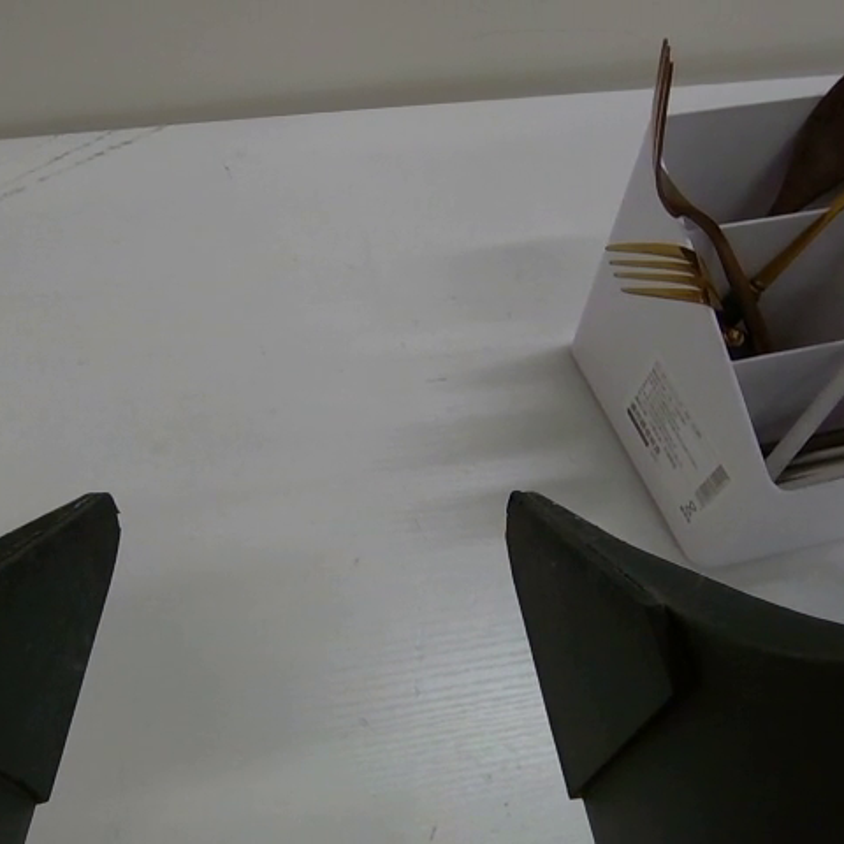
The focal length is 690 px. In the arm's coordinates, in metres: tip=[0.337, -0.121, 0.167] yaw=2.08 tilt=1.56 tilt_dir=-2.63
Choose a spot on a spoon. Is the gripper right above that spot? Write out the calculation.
Spoon: at (839, 132)
Spot straight below the gripper: (320, 718)
Offset right in the image ~ 0.216 m
Offset up in the image ~ 0.191 m
Image right, in the arm's axes = (cos(yaw), sin(yaw)) = (cos(2.08), sin(2.08)) = (-0.487, 0.873)
Image up, in the arm's axes = (-sin(yaw), cos(yaw)) = (-0.873, -0.487)
Move = offset right * image right + offset up * image up = 0.216 * (-0.487, 0.873) + 0.191 * (-0.873, -0.487) = (-0.272, 0.096) m
New position = tip + move = (0.337, -0.121) + (-0.272, 0.096) = (0.065, -0.025) m
Length of the move = sqrt((-0.272)**2 + 0.096**2) = 0.288 m
Lined up (within 0.02 m)? 0.288 >= 0.02, so no
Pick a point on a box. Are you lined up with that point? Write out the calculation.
Box: at (690, 412)
Spot straight below the gripper: (320, 718)
Offset right in the image ~ 0.154 m
Offset up in the image ~ 0.103 m
Image right, in the arm's axes = (cos(yaw), sin(yaw)) = (cos(2.08), sin(2.08)) = (-0.487, 0.873)
Image up, in the arm's axes = (-sin(yaw), cos(yaw)) = (-0.873, -0.487)
Move = offset right * image right + offset up * image up = 0.154 * (-0.487, 0.873) + 0.103 * (-0.873, -0.487) = (-0.165, 0.084) m
New position = tip + move = (0.337, -0.121) + (-0.165, 0.084) = (0.172, -0.037) m
Length of the move = sqrt((-0.165)**2 + 0.084**2) = 0.185 m
Lined up (within 0.02 m)? 0.185 >= 0.02, so no
